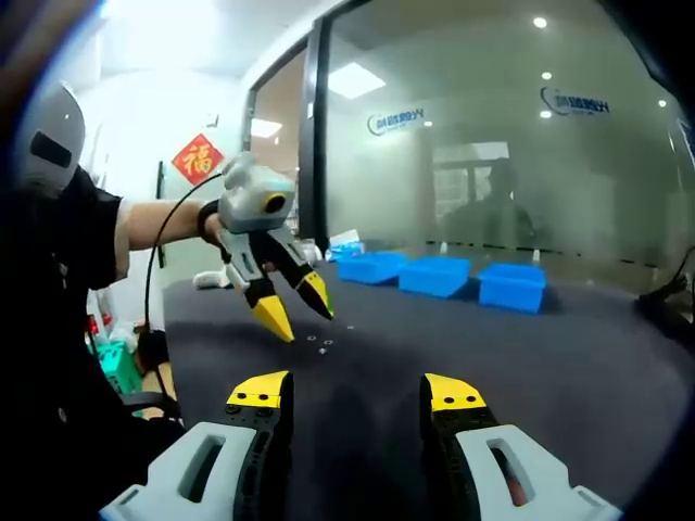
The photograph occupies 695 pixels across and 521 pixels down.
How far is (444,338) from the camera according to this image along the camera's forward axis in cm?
24.9

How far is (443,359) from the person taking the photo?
20.4 cm

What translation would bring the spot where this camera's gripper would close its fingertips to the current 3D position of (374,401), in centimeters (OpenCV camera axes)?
(0.1, 4.6, 2.6)

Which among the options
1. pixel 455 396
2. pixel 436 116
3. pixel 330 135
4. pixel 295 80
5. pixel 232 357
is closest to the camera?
pixel 455 396

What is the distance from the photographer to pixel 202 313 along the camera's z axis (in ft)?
1.07

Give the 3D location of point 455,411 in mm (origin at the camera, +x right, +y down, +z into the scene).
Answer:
(37, 55, 69)

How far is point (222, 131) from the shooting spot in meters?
1.36

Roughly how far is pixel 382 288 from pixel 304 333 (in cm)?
24.0

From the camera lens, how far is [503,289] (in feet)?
1.04

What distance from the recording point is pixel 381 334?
10.67 inches

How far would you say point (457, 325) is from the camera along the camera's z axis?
0.28 meters

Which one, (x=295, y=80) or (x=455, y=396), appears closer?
(x=455, y=396)

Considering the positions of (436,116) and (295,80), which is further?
(295,80)

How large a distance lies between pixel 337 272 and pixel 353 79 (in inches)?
34.06

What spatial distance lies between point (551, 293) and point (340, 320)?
44.1 cm

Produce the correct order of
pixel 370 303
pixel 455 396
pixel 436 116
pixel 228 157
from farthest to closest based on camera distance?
pixel 228 157 > pixel 436 116 > pixel 370 303 > pixel 455 396

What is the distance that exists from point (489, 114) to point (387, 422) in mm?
755

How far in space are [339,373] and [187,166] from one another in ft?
6.04

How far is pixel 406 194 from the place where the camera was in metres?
0.73

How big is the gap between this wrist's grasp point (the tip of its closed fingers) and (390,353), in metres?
0.11

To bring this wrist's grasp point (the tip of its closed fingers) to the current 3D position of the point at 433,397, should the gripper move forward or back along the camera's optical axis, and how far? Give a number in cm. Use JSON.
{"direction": "back", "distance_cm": 4.8}

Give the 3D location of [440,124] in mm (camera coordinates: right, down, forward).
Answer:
(262, -458, 597)

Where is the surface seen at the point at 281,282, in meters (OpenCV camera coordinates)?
(-0.188, 0.037, 0.544)

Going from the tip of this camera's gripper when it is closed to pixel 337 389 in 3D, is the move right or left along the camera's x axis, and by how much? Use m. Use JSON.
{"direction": "left", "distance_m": 0.029}

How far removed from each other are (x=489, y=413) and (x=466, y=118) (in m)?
0.75

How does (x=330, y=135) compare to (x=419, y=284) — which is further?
(x=330, y=135)

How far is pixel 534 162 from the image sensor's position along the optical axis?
17.21 inches
